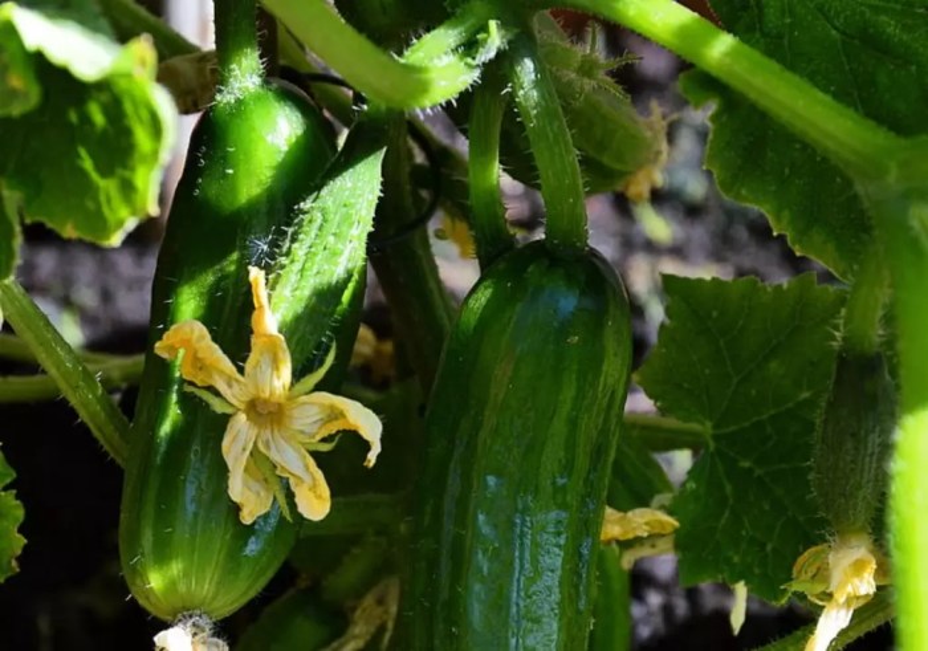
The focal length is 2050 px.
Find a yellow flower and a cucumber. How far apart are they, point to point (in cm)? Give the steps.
Yellow flower: pixel (269, 413), depth ≈ 49.8 cm
Cucumber: pixel (211, 291), depth ≈ 52.8 cm
Gap across the image ≈ 3.5 cm
Depth gap = 52.8 − 49.8 = 3.0 cm
Total distance = √(gap across the image² + depth gap²) = √(3.5² + 3.0²) = 4.6 cm
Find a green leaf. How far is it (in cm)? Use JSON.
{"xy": [747, 420], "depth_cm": 66.6}
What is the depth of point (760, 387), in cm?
66.5
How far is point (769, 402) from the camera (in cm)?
66.4
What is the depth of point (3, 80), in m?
0.455
